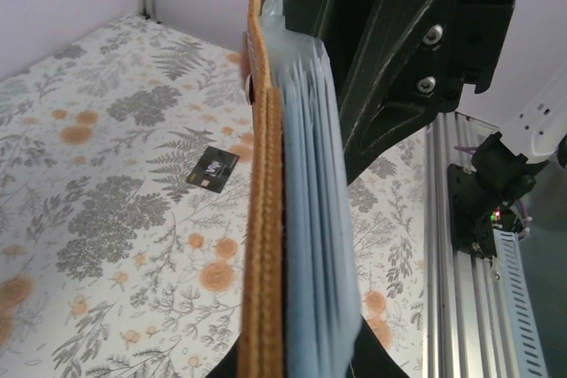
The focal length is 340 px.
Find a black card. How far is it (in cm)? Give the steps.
Position in the image: (213, 168)
Endpoints: (198, 161), (229, 177)
Apparent size = sqrt((229 - 198)**2 + (177 - 161)**2) = 35 px
True size ~ 5.4 cm
Distance = focal length * true size / apparent size = 340 * 5.4 / 35 = 52.5 cm
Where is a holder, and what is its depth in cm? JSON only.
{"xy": [264, 237], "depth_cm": 6.8}
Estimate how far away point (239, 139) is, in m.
0.570
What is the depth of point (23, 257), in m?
0.367
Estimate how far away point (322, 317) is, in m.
0.064
